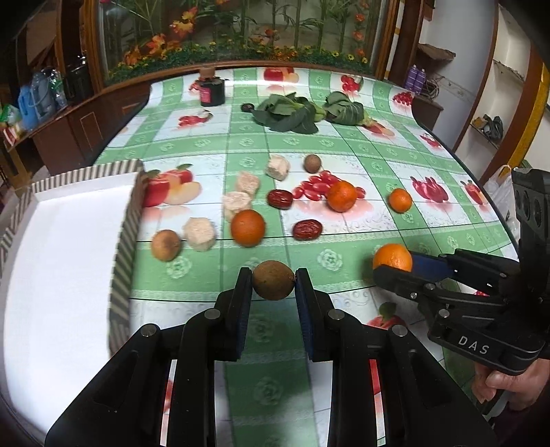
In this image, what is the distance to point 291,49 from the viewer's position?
0.929 meters

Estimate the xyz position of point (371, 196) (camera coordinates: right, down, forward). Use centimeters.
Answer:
(12.5, -3.6, 24.7)

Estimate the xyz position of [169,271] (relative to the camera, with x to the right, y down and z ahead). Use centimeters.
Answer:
(-9.0, 4.1, 16.7)

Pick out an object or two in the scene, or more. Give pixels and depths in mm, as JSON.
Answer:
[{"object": "dark jar", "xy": [212, 91], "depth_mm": 369}, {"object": "striped-rim white tray", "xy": [125, 237], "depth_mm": 153}, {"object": "brown round fruit", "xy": [273, 280], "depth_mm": 116}, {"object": "table", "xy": [378, 155], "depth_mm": 317}]

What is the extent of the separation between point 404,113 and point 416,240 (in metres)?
0.523

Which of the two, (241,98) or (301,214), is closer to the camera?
(301,214)

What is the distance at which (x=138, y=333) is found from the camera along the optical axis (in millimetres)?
61

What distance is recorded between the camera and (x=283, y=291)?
0.382 feet

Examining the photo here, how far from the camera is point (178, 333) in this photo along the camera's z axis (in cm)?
7.1

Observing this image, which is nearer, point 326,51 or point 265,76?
point 265,76

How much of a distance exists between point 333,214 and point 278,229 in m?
0.065

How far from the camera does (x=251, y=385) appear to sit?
0.116m

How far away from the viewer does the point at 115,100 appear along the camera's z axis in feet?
2.743

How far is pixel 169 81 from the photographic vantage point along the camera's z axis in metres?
0.422

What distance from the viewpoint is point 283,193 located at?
0.695 ft

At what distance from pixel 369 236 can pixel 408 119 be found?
53.8cm

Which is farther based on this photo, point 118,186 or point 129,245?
point 118,186

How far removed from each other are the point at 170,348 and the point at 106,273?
0.474 feet
